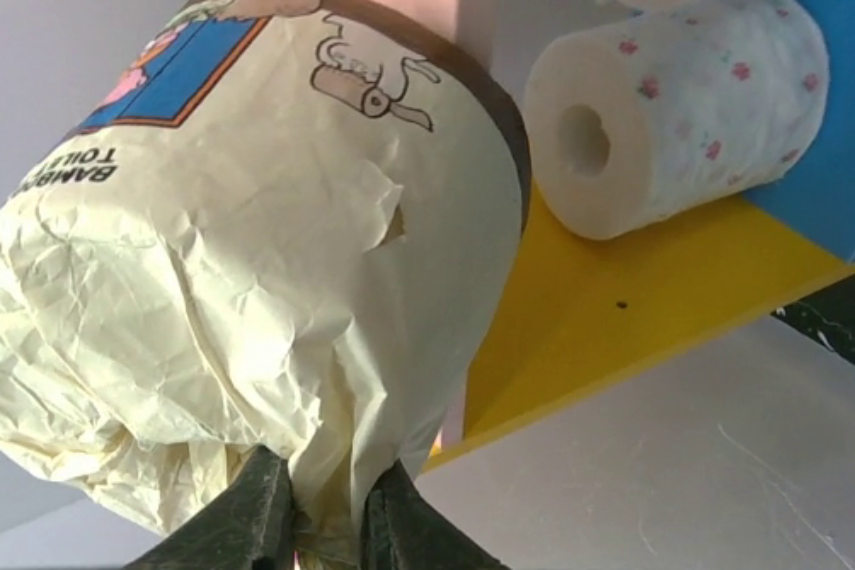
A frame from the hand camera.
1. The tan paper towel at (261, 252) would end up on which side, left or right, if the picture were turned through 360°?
Left.
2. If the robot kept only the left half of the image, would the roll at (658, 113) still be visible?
No.
